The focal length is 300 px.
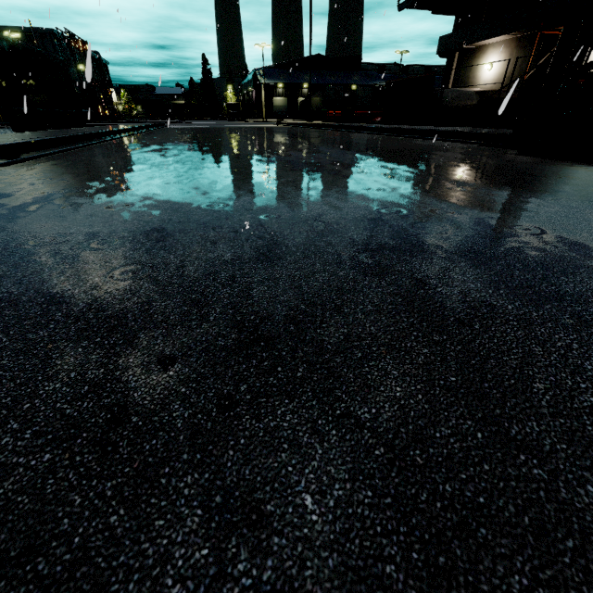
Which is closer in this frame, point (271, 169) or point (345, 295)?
point (345, 295)

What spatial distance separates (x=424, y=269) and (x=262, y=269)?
852 mm

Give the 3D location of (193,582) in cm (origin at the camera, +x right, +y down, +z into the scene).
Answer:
(-18, 49, 51)

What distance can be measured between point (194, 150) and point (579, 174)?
7.38 m

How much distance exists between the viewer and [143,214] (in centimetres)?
247

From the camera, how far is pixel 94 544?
0.56 metres

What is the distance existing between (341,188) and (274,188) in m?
0.75

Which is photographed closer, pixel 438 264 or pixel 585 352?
pixel 585 352

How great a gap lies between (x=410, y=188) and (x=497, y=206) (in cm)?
93

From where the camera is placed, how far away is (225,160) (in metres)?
5.52

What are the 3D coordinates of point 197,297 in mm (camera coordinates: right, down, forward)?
(-440, 6, 1322)

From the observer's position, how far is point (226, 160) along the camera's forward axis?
5512mm

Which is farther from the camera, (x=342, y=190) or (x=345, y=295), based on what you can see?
(x=342, y=190)

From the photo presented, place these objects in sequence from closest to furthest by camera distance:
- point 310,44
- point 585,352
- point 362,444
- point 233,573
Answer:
point 233,573
point 362,444
point 585,352
point 310,44

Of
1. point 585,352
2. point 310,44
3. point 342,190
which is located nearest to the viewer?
point 585,352

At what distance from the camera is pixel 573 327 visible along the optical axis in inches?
44.1

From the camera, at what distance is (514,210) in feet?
8.20

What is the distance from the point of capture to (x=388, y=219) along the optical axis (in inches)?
91.2

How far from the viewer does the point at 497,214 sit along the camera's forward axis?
2.41 meters

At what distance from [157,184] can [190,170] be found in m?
1.17

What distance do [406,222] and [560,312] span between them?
1227mm

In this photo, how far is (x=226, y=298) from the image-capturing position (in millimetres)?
1313

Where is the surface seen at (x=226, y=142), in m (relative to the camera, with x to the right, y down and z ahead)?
(-2.28, -5.02, 9.66)
